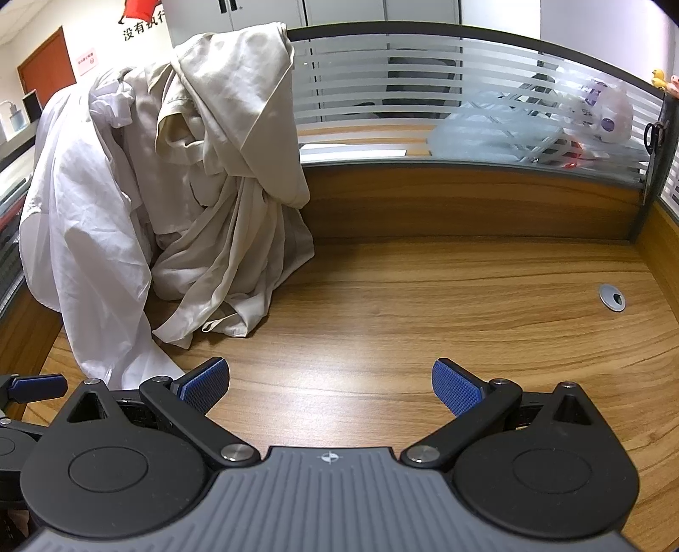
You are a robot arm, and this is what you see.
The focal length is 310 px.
Distance from camera: which is greater, the beige garment at pixel (238, 170) or the wooden desk at pixel (425, 306)?
Answer:
That would be the wooden desk.
How far away from the viewer does the back partition at pixel (467, 72) sit, in cm?
Answer:
31.5 centimetres, roughly.
How far is point (328, 351) from where the picture was taken, in cm?
Answer:
Maybe 39.6 centimetres.
how far away is the back partition at pixel (467, 72) from the plastic bag at pixel (526, 128)
In cm, please.
Answer:
About 14.6 centimetres, straight-line.
How far back from the lens is the plastic bag at pixel (526, 128), in cm?
Answer:
Maybe 37.4 centimetres.
24 centimetres: is point (556, 286) farther than that from the camera? Answer yes or no.
Answer:
Yes.
In this picture, how far from the camera is point (482, 241), in cm?
Answer:
Roughly 50.5 centimetres.
